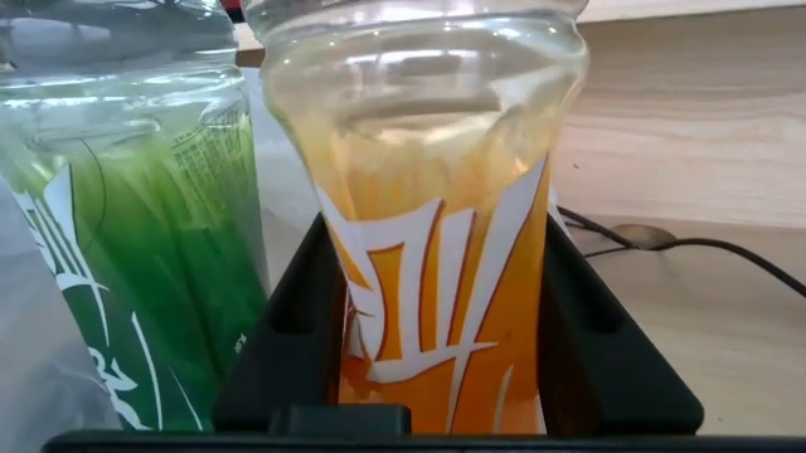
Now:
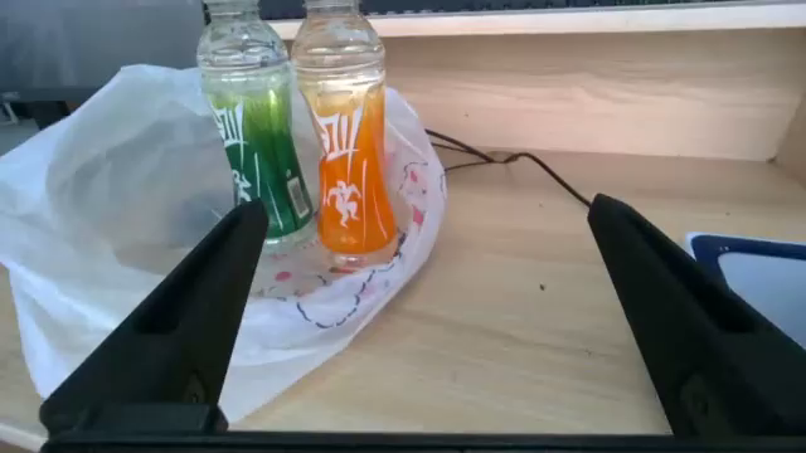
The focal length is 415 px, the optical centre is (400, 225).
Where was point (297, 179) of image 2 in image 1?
hidden
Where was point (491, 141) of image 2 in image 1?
[617, 207]
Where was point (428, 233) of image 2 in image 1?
out of view
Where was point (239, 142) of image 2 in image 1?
[89, 284]
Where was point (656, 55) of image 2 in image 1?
out of view
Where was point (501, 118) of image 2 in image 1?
[638, 171]
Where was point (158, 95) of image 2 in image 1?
out of view
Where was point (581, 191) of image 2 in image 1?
out of view
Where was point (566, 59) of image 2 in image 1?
[774, 71]
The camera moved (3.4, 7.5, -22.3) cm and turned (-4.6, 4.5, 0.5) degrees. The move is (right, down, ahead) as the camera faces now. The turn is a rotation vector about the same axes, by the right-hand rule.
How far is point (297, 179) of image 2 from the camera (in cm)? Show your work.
Same point in image 1: hidden, so can't triangulate
Depth by eye ≈ 37.3 cm
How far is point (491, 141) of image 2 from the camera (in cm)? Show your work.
Same point in image 1: (617, 207)
Lens distortion: small
Corrected for the turn = (617, 207) rotated by (4.6, -4.5, -0.5) degrees = (578, 173)
Disparity in x = 578 - 491 = 87 px
Pixels from centre = 578 - 400 = 178 px
Depth = (focal length × move right - pixels from centre × move ahead) / disparity = (415 × 3.4 - 178 × (-22.3)) / 87 = (1411 - (-3969.4)) / 87 = 5380.4 / 87 = 61.8 cm
